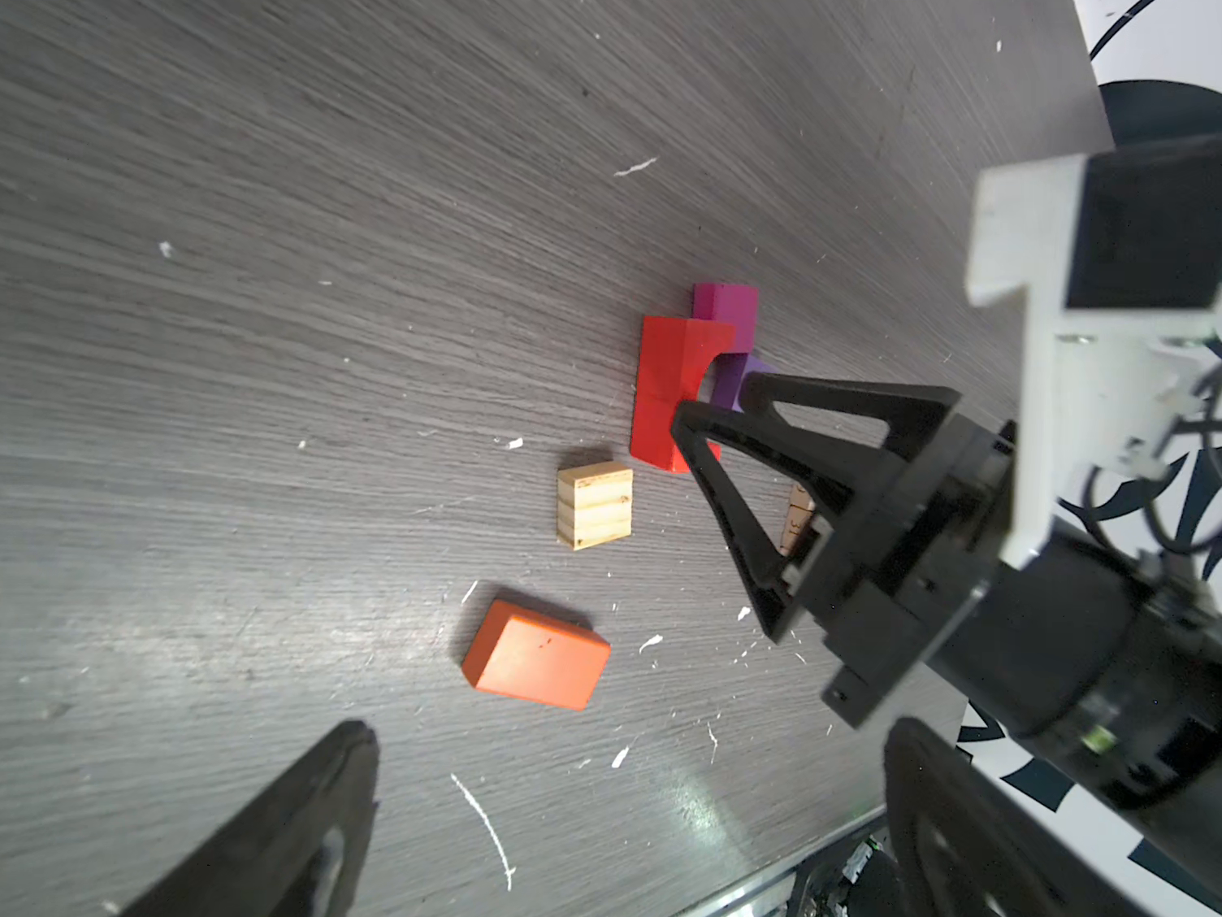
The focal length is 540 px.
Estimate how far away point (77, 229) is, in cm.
13.0
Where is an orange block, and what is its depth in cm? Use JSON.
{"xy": [536, 658], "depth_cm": 22.3}
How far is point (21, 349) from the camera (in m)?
0.128
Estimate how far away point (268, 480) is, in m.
0.165
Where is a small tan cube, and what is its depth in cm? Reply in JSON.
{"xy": [596, 486], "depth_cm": 22.7}
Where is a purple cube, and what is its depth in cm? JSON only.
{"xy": [721, 303], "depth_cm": 24.9}
